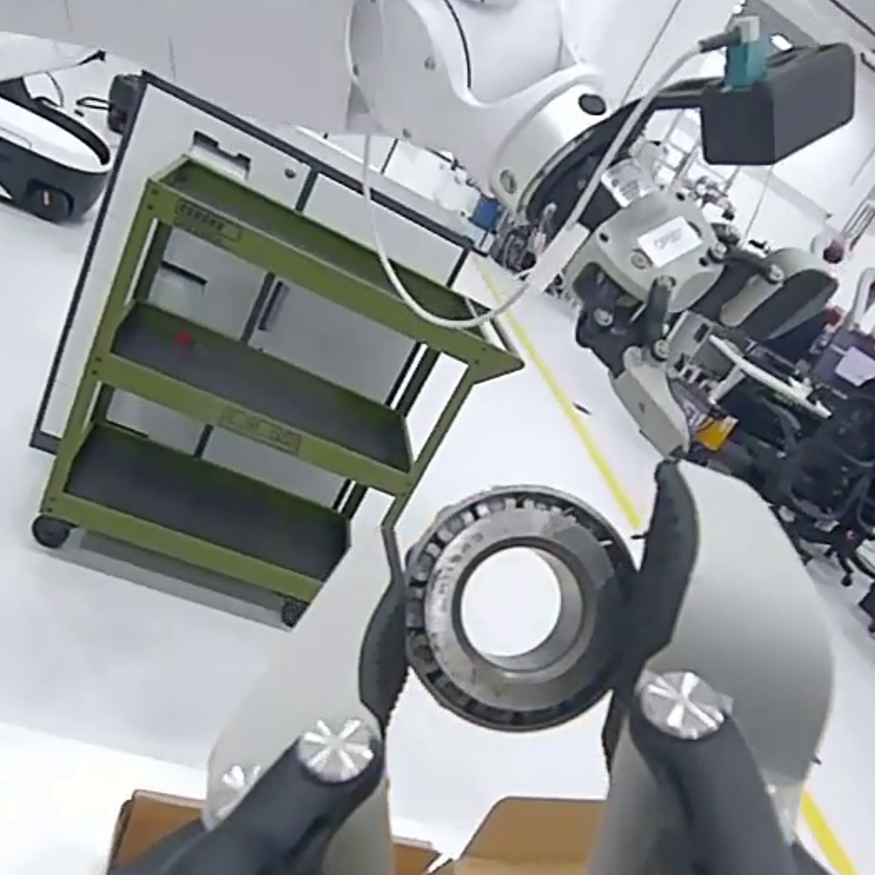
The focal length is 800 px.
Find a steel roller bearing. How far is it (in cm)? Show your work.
Position in the image: (548, 685)
Opposite edges: (520, 488), (520, 730)
Size in pixels = 730 - 488 = 242 px
Actual size ≈ 3.8 cm
Distance from the camera = focal length · actual size / size in pixels = 800 · 3.8 / 242 = 12.6 cm
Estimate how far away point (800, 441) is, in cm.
387.2
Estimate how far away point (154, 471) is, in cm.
171.1
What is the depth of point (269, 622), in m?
1.718
